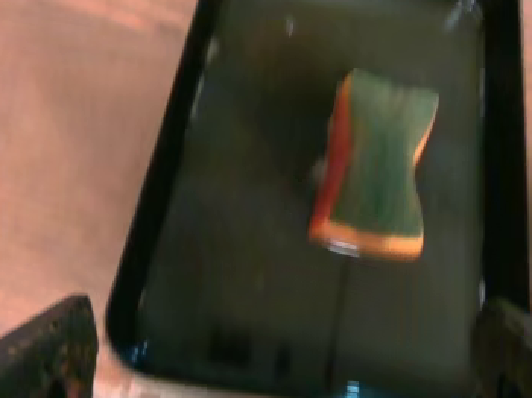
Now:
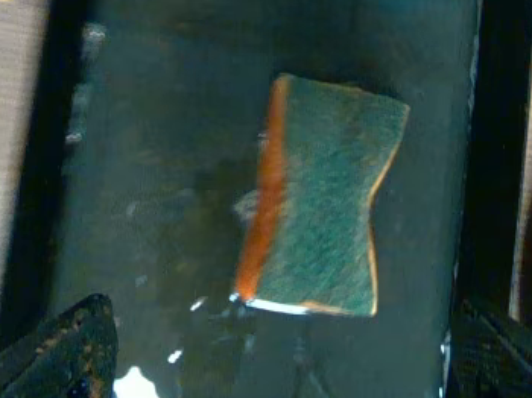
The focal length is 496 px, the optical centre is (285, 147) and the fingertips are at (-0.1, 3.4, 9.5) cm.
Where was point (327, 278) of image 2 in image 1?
[384, 216]
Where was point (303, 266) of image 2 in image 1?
[365, 206]
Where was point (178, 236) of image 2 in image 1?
[266, 192]
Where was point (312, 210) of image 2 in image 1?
[372, 163]
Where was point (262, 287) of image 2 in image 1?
[333, 220]
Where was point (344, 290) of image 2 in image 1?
[398, 224]
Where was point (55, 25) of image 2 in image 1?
[191, 38]
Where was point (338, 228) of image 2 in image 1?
[391, 179]
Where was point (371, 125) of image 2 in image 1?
[412, 105]
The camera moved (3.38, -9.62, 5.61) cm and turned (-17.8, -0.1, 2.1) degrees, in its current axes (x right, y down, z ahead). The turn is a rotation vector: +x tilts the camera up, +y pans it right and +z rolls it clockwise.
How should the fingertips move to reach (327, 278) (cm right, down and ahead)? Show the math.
Same point in image 1: (384, 216)
Lens distortion: small
Without the rotation = (384, 216) rotated by (17.8, 0.1, -2.1) degrees = (385, 57)
Parallax in y = 57 - 278 = -221 px
Pixels from centre = 57 - 147 = -90 px
Depth = (focal length × move down - pixels from centre × move ahead) / parallax = (496 × (-9.62) - (-90) × 5.61) / (-221) = (-4771.52 - (-504.9)) / (-221) = -4266.62 / (-221) = 19.3 cm
Right of the camera = (x - centre x) × depth / focal length = (327 - 285) × 19.3 / 496 = 1.6 cm
Down from the camera = (y - centre y) × depth / focal length = (278 - 147) × 19.3 / 496 = 5.1 cm
From the fingertips = (right, down, depth) - fingertips = (1.6, 5.1, 19.3) - (-0.1, 3.4, 9.5) = (1.7, 1.7, 9.8) cm
Between the fingers? no
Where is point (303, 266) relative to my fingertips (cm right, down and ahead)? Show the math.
Same point in image 1: (365, 206)
Lens distortion: small
Without the rotation = (365, 206) rotated by (17.8, 0.1, -2.1) degrees = (366, 47)
Parallax in y = 47 - 266 = -219 px
Pixels from centre = 47 - 147 = -100 px
Depth = (focal length × move down - pixels from centre × move ahead) / parallax = (496 × (-9.62) - (-100) × 5.61) / (-219) = (-4771.52 - (-561)) / (-219) = -4210.52 / (-219) = 19.2 cm
Right of the camera = (x - centre x) × depth / focal length = (303 - 285) × 19.2 / 496 = 0.7 cm
Down from the camera = (y - centre y) × depth / focal length = (266 - 147) × 19.2 / 496 = 4.6 cm
From the fingertips = (right, down, depth) - fingertips = (0.7, 4.6, 19.2) - (-0.1, 3.4, 9.5) = (0.8, 1.2, 9.7) cm
Between the fingers? no
